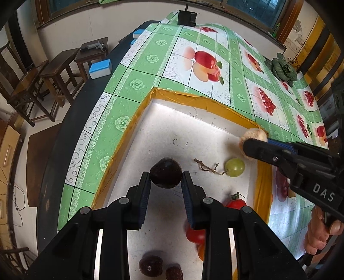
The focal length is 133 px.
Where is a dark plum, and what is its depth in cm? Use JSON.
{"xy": [166, 176], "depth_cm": 11.3}
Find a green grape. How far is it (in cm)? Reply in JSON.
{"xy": [234, 167], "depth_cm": 15.1}
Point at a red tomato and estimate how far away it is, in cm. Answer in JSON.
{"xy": [235, 202], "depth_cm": 13.0}
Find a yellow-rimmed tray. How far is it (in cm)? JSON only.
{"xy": [183, 98], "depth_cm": 16.5}
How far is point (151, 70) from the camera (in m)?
0.202
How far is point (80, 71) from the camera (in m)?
0.828
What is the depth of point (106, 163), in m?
0.147
